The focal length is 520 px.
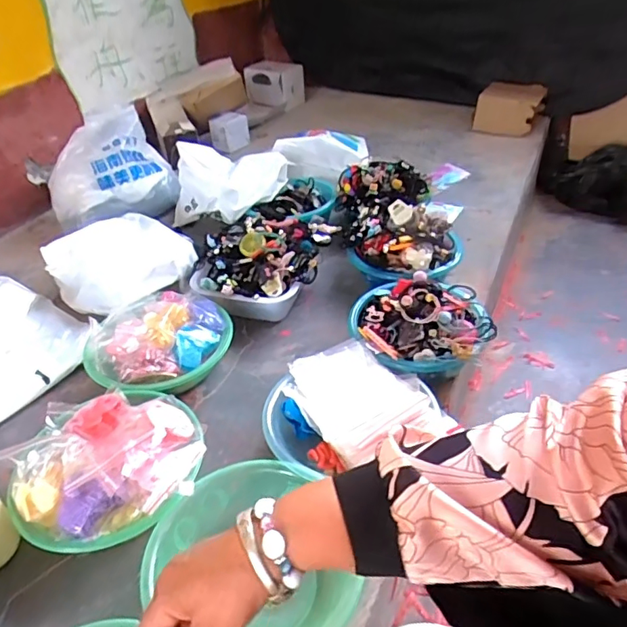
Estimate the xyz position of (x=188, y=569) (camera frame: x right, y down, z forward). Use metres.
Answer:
(-0.081, 0.166, 0.335)

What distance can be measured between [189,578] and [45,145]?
4.683ft

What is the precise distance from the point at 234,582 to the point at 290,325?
67.0cm

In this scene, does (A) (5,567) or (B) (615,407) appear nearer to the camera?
(B) (615,407)

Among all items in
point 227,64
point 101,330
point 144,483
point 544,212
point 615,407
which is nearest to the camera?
point 615,407

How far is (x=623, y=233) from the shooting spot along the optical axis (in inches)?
60.45

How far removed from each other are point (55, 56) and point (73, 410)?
1.162 m

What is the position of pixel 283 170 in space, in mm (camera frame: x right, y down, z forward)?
(-76, -358, 1303)

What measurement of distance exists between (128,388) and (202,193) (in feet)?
2.140

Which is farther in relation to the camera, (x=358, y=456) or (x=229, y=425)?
(x=229, y=425)

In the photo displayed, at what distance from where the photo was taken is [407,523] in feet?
1.033

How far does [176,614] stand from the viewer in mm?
334

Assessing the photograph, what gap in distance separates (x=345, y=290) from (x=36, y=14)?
3.661ft

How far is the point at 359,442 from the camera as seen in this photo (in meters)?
0.661

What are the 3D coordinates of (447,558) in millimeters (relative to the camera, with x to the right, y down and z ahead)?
(84, 155, 326)

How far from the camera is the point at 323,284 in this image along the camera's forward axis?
1.088m

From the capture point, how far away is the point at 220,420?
81.3cm

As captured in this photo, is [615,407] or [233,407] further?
[233,407]

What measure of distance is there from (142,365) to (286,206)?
1.917 feet

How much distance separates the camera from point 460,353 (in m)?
0.776

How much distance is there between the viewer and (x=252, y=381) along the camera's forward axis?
88.5cm

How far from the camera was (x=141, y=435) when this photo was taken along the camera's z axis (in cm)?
65.9

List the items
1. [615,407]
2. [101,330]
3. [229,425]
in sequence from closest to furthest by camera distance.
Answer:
[615,407]
[229,425]
[101,330]
